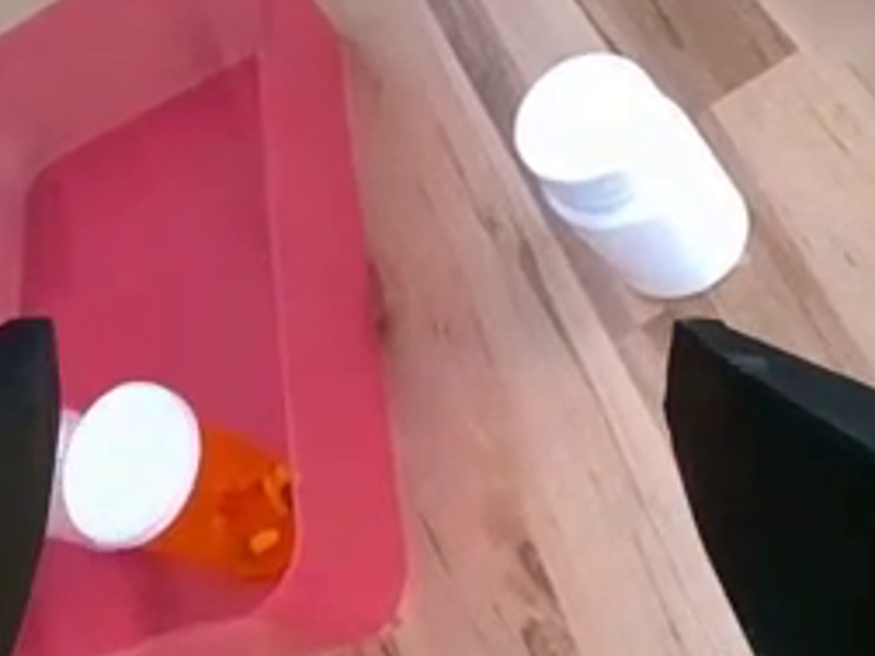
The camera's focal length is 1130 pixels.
Width of the white bottle at (612, 147) please.
[A] 1.0 centimetres
[B] 3.7 centimetres
[C] 2.4 centimetres
[D] 1.6 centimetres

B

